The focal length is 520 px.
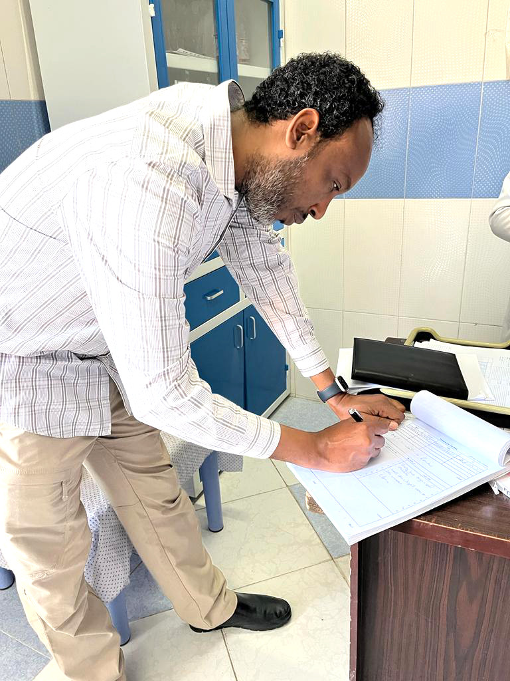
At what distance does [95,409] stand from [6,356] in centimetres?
22

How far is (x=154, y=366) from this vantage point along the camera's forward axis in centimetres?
81

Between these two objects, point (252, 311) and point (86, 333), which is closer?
point (86, 333)

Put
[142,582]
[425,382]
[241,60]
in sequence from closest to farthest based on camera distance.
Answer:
[425,382], [142,582], [241,60]

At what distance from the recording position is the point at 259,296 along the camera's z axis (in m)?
1.29

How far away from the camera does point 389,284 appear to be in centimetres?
246

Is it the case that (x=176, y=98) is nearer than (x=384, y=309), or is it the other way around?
(x=176, y=98)

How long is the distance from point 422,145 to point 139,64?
4.07 ft

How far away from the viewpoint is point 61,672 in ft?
4.35

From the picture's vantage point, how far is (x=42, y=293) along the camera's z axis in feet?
3.12

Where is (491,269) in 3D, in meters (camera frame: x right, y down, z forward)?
(1.02, -0.30, 2.23)

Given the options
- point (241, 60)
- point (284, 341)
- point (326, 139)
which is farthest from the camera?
point (241, 60)

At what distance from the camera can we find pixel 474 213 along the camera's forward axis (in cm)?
218

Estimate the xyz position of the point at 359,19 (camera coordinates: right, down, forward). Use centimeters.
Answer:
(43, -132, 213)

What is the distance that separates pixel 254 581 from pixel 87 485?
0.62 metres

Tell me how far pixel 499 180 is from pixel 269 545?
167cm

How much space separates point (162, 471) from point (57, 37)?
136cm

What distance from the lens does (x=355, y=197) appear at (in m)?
2.38

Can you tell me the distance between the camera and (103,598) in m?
1.33

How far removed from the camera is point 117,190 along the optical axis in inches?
29.5

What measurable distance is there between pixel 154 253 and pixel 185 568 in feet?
3.04

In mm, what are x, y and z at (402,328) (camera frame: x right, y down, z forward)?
(712, -59, 2504)

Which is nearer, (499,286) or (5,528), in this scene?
(5,528)
